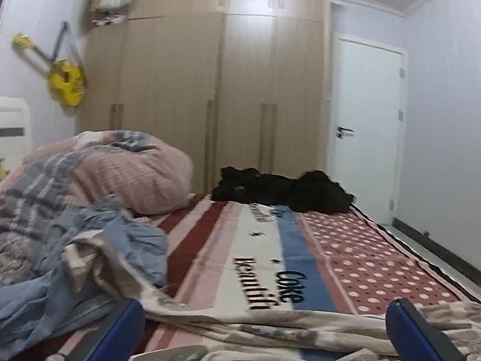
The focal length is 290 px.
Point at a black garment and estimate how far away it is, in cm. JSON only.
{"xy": [313, 191], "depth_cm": 121.8}
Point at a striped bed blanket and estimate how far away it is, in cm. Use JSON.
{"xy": [266, 286], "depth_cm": 57.1}
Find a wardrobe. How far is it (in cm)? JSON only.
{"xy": [214, 65], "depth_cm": 201.7}
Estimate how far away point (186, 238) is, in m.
0.833
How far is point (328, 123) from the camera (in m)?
2.751
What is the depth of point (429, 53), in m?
2.132
